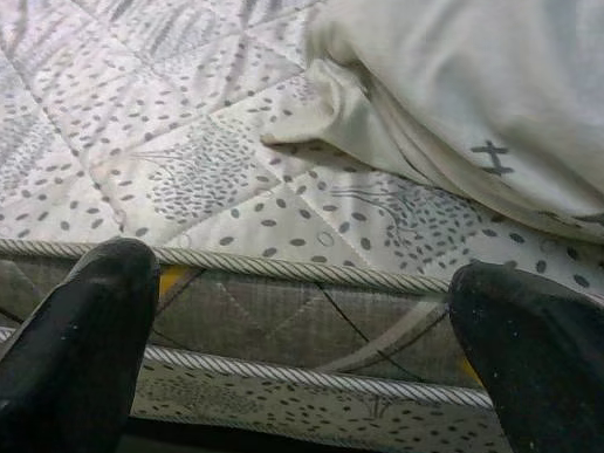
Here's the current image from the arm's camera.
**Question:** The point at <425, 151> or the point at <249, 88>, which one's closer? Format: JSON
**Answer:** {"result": "point at <425, 151>"}

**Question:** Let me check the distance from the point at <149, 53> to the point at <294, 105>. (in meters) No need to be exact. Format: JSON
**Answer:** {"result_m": 0.17}

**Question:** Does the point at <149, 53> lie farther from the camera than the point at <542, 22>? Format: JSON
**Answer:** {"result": true}

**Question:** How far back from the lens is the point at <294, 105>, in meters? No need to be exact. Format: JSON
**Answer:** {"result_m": 0.36}

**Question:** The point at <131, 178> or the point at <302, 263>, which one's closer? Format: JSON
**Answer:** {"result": "point at <302, 263>"}

